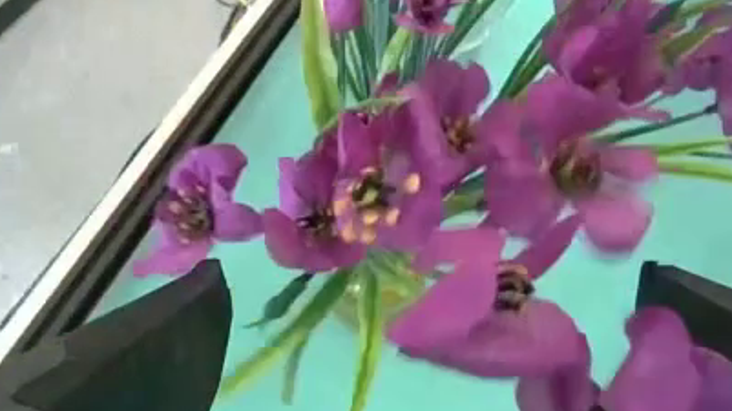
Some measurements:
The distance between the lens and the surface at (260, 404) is 0.367 metres.
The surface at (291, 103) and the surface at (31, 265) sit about 1.146 metres from each other.
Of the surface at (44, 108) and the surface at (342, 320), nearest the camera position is the surface at (342, 320).
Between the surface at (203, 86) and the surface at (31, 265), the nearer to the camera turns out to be the surface at (203, 86).
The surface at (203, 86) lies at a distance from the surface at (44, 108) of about 1.312 metres.
